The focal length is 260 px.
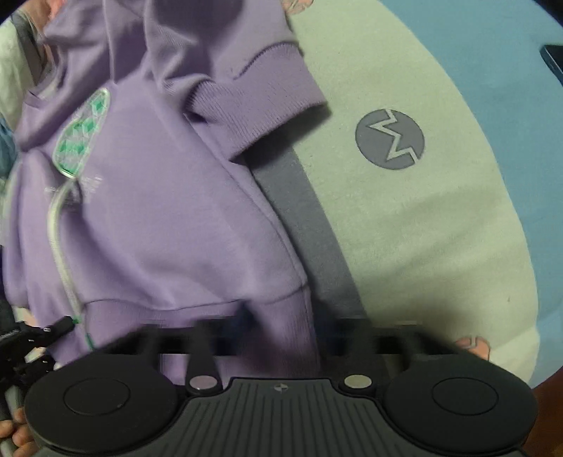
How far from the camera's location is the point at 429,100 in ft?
0.423

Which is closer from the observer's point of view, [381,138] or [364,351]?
[364,351]

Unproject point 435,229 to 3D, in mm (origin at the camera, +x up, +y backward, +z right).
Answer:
(9, -133, 91)

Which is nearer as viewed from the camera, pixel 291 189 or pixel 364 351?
pixel 364 351

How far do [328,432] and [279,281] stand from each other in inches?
3.53

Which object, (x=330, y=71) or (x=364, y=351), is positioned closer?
(x=364, y=351)

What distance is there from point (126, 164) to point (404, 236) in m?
0.192

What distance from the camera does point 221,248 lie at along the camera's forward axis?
0.442ft

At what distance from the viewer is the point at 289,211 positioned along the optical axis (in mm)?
162

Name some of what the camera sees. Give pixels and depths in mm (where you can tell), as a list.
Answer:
- blue band [510, 88]
- round grey logo [390, 139]: 141 mm

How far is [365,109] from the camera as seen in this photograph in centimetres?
14.5

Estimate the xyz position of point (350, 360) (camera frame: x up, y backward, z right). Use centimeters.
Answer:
(-3.2, -6.4, 1.9)

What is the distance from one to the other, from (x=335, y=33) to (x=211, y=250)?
0.187m

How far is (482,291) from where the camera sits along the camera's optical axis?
12.5 centimetres

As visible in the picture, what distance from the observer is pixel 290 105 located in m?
0.140

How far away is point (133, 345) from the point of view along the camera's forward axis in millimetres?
70

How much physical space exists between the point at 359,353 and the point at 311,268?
9.3 centimetres

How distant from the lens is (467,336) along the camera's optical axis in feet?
0.422
